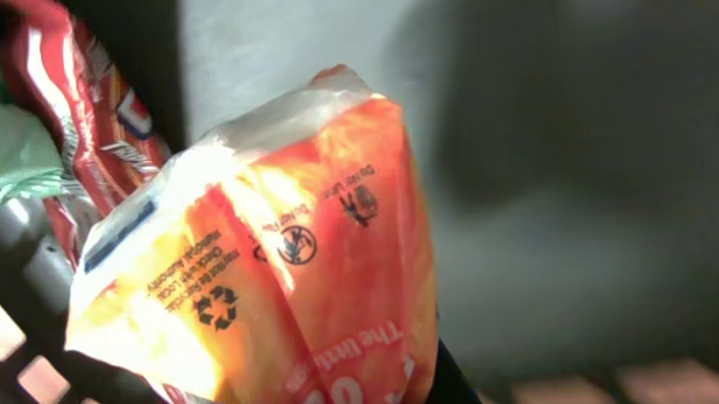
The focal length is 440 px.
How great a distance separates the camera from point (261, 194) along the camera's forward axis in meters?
0.062

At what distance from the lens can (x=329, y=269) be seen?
0.063 m

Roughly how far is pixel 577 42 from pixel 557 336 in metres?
0.100

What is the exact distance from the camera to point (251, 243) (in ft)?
0.205

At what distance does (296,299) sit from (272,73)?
8.8 cm

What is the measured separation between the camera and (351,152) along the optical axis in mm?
66

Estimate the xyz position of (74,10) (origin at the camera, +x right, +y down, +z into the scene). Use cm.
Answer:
(-8.5, -5.7, 12.7)

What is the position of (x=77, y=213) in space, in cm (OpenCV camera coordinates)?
(-8.9, 0.4, 13.5)

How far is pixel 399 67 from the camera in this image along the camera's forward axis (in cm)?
12.6

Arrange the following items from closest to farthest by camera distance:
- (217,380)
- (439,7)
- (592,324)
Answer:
(217,380)
(439,7)
(592,324)

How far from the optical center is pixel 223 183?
63mm

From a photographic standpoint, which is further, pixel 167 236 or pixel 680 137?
pixel 680 137

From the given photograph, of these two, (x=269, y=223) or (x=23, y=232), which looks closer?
(x=269, y=223)

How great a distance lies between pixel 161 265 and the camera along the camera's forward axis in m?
0.061

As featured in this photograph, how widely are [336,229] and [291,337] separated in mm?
16

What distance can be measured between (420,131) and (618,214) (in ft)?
0.219

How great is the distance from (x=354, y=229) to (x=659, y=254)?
0.125 meters

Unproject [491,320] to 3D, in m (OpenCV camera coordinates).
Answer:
(0.047, 0.042, 0.161)

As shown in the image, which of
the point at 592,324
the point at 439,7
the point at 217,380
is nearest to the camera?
the point at 217,380

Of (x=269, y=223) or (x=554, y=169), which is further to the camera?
(x=554, y=169)

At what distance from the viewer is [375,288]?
65mm

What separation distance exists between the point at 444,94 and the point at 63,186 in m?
0.115

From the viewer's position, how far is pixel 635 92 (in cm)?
12.3
